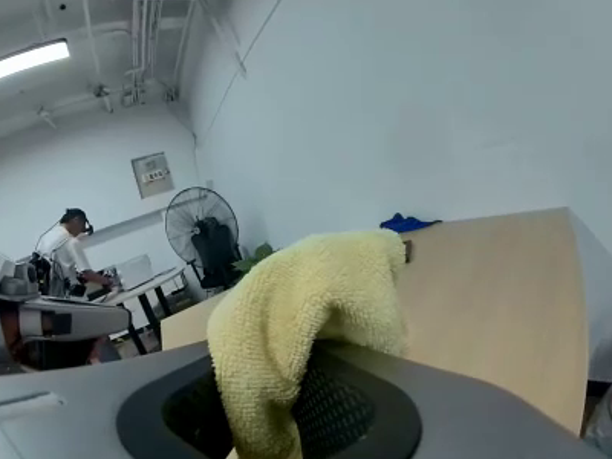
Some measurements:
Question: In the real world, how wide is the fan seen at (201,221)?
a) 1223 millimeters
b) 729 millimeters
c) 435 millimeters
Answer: b

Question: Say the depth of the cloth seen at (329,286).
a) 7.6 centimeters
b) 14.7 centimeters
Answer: a

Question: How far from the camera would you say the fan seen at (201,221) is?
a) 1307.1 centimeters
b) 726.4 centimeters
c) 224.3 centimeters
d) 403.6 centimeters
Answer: c

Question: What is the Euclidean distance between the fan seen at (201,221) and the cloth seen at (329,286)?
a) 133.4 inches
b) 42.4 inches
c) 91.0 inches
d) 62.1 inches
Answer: c

